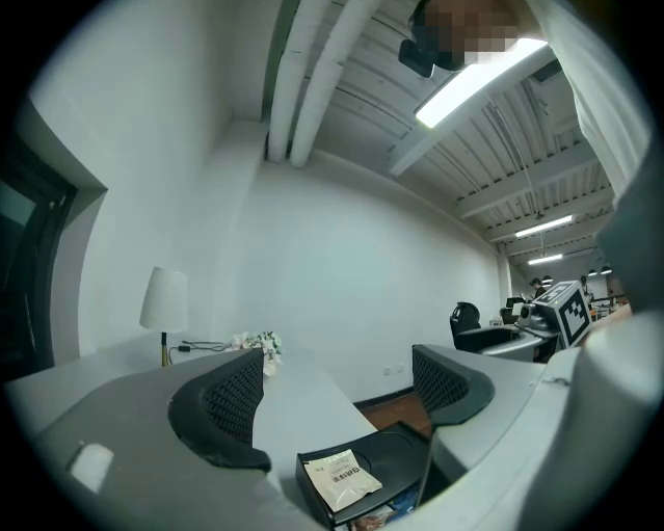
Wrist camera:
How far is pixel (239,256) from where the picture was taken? Roughly 108.0 cm.
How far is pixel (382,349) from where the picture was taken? Roughly 137.8 cm.
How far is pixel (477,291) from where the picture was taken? Roughly 220.9 cm.
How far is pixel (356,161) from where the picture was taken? Roughly 150.2 cm.
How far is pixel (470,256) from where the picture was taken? Roughly 223.5 cm.
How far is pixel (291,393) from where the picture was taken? Roughly 45.3 cm.
